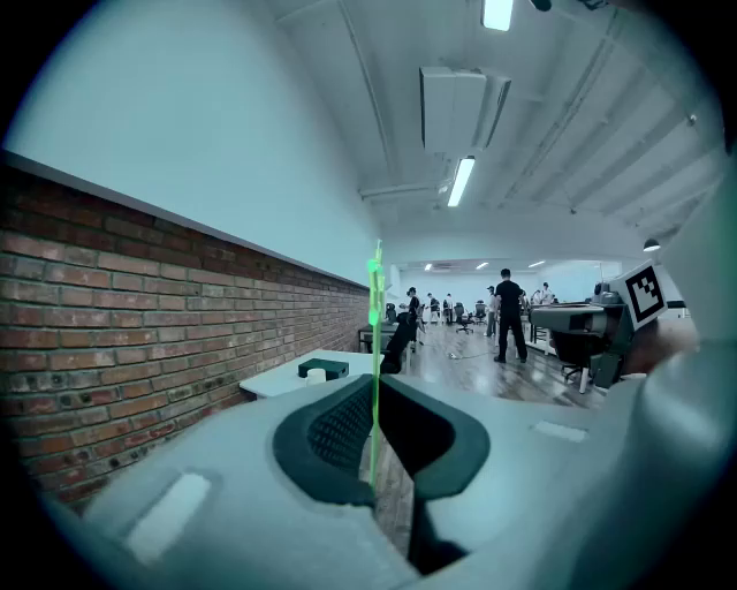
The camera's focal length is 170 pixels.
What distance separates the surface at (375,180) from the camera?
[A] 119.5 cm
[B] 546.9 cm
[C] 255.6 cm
[C] 255.6 cm
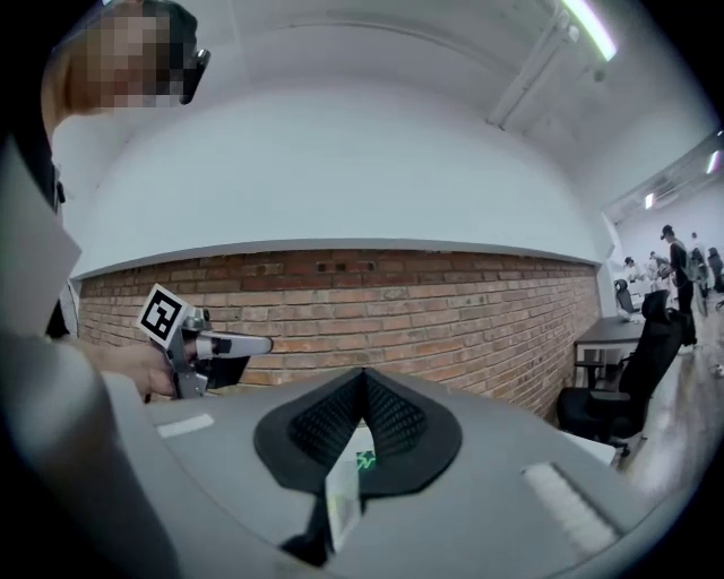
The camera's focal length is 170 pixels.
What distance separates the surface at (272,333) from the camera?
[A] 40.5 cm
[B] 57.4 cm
[B] 57.4 cm
